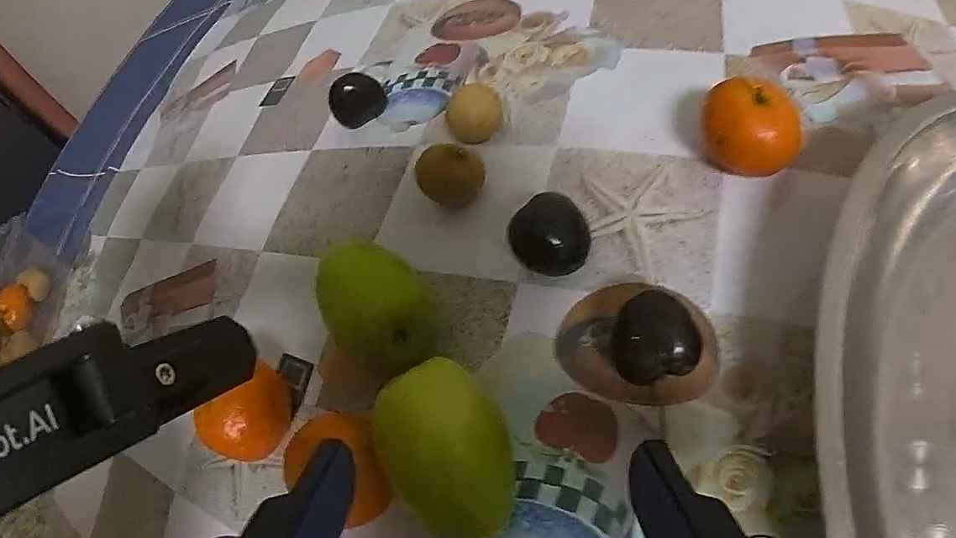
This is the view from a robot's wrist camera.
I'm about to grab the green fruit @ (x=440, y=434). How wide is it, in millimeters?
Probably around 35 millimeters.
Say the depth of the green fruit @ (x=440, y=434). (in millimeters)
131 millimeters from the camera.
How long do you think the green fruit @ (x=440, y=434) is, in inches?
That's around 2.0 inches.
